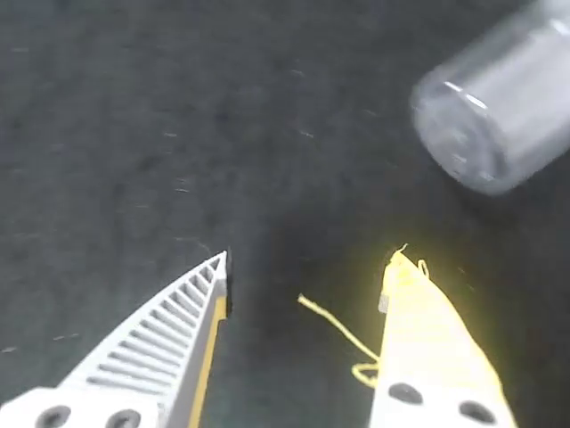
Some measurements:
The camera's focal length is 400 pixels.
Question: The spot at column 33, row 335: less than 30 cm from camera?
(a) No (b) Yes
Answer: (b) Yes

Question: Given 30 cm, is the spot at column 33, row 29 nearer the camera than that?
(a) Yes (b) No
Answer: (a) Yes

Question: If you measured straight from the spot at column 102, row 21 to the spot at column 33, row 335 with a ruler, what would you get?
(a) 5.8 cm (b) 11.9 cm
Answer: (b) 11.9 cm

Question: How far is the spot at column 113, row 80 from me, looking through this camera?
(a) 15.4 cm (b) 23.6 cm
Answer: (a) 15.4 cm

